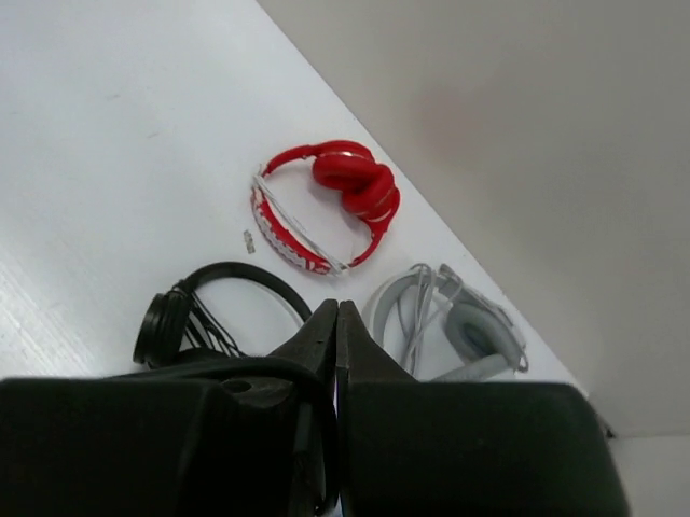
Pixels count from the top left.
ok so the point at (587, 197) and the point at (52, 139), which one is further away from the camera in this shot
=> The point at (587, 197).
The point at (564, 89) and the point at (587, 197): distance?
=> 14.5 centimetres.
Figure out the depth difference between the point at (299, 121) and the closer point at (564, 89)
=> 13.6 centimetres.
